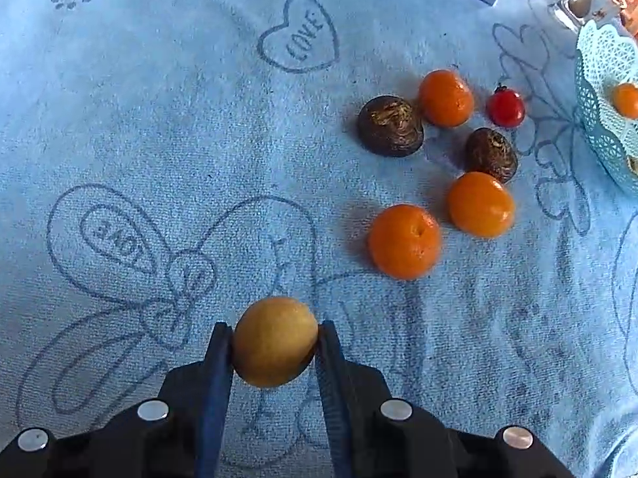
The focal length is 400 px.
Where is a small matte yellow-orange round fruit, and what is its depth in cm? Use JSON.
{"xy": [276, 335], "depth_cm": 10.8}
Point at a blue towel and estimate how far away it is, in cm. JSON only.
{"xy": [105, 143], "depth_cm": 22.0}
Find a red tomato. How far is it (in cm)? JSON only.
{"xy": [505, 105], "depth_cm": 24.8}
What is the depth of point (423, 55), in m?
0.273
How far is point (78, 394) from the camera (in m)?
0.174
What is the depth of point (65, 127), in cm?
21.8
